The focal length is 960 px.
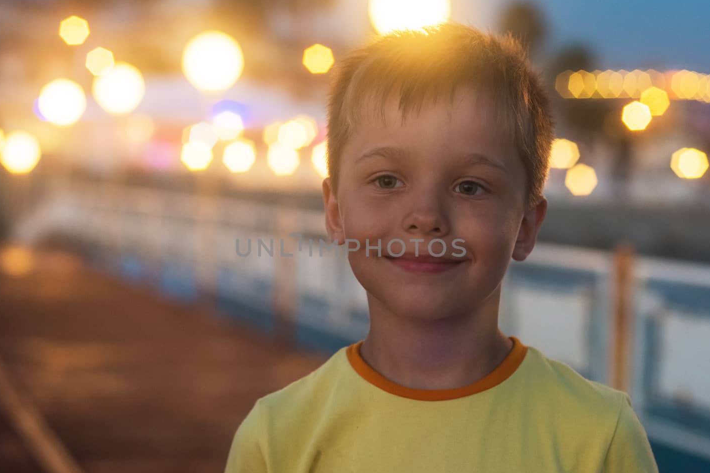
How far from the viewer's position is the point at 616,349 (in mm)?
5465

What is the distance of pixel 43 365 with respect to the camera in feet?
26.3

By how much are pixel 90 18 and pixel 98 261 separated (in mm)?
43607

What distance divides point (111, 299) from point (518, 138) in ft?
38.9

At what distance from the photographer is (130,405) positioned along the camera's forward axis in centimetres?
665

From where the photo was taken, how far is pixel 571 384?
135 cm

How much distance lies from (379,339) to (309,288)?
26.1 ft

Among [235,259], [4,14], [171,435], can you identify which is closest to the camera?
[171,435]

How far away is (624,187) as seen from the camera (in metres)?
50.6

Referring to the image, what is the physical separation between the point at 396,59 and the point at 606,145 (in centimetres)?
7844

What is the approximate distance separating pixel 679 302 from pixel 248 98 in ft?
68.6

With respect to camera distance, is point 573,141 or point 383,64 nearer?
point 383,64

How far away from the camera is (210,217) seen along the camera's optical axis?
12.1m

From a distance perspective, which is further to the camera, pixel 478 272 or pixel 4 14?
pixel 4 14

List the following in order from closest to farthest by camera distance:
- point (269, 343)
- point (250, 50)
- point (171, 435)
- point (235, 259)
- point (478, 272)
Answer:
point (478, 272) → point (171, 435) → point (269, 343) → point (235, 259) → point (250, 50)

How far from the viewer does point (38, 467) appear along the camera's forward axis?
5.15m

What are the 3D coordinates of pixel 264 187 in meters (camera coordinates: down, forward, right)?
(-1.63, 32.03, -3.02)

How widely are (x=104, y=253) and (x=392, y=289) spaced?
17.2 metres

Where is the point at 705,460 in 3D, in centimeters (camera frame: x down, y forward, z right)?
(119, 509, 186)

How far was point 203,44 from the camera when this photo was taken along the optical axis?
24.1 ft

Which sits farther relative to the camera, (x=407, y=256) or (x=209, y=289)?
(x=209, y=289)

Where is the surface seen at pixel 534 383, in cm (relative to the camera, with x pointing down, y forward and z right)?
(21, 135, 25)

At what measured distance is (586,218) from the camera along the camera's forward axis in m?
29.6
